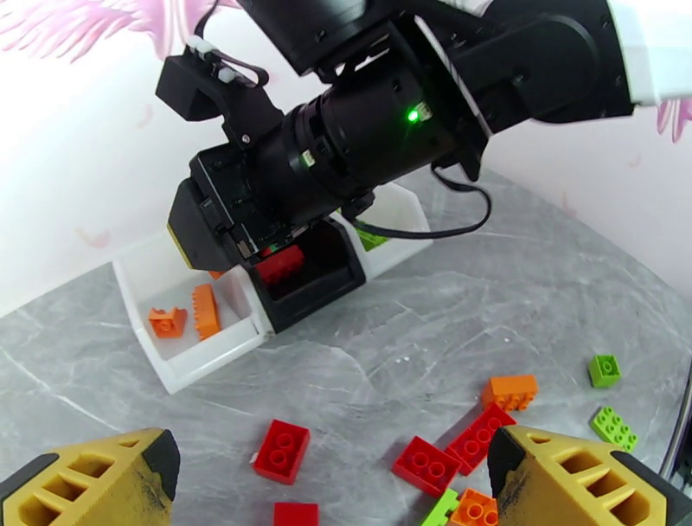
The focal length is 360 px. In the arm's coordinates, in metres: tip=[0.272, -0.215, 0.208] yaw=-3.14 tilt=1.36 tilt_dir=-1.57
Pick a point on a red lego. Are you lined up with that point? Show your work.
Red lego: at (285, 446)
Where the gripper would land if lowered vertically: below the picture
Error right in the picture ≈ -0.043 m
Error up in the picture ≈ 0.082 m
Picture right, in the arm's axes = (cos(yaw), sin(yaw)) = (cos(-3.14), sin(-3.14)) = (-1.000, -0.002)
Picture up, in the arm's axes = (-sin(yaw), cos(yaw)) = (0.002, -1.000)
Move = error right × picture right + error up × picture up = -0.043 × (-1.000, -0.002) + 0.082 × (0.002, -1.000) = (0.043, -0.082) m
Goal = tip + move = (0.272, -0.215) + (0.043, -0.082) = (0.315, -0.297) m
Length of the move = √(0.043² + (-0.082)²) = 0.093 m
Lined up (within 0.02 m)? 0.093 ≥ 0.02, so no
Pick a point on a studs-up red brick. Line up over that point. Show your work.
Studs-up red brick: at (470, 446)
Where the gripper would land if lowered vertically: below the picture
Error right in the picture ≈ 0.112 m
Error up in the picture ≈ 0.072 m
Picture right, in the arm's axes = (cos(yaw), sin(yaw)) = (cos(-3.14), sin(-3.14)) = (-1.000, -0.002)
Picture up, in the arm's axes = (-sin(yaw), cos(yaw)) = (0.002, -1.000)
Move = error right × picture right + error up × picture up = 0.112 × (-1.000, -0.002) + 0.072 × (0.002, -1.000) = (-0.112, -0.072) m
Goal = tip + move = (0.272, -0.215) + (-0.112, -0.072) = (0.160, -0.287) m
Length of the move = √((-0.112)² + (-0.072)²) = 0.133 m
Lined up already (within 0.02 m)? 0.133 ≥ 0.02, so no
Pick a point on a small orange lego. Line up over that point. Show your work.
Small orange lego: at (167, 323)
Where the gripper would land if lowered vertically: below the picture
Error right in the picture ≈ -0.183 m
Error up in the picture ≈ 0.205 m
Picture right, in the arm's axes = (cos(yaw), sin(yaw)) = (cos(-3.14), sin(-3.14)) = (-1.000, -0.002)
Picture up, in the arm's axes = (-sin(yaw), cos(yaw)) = (0.002, -1.000)
Move = error right × picture right + error up × picture up = -0.183 × (-1.000, -0.002) + 0.205 × (0.002, -1.000) = (0.183, -0.205) m
Goal = tip + move = (0.272, -0.215) + (0.183, -0.205) = (0.455, -0.420) m
Length of the move = √(0.183² + (-0.205)²) = 0.275 m
Lined up already (within 0.02 m)? 0.275 ≥ 0.02, so no
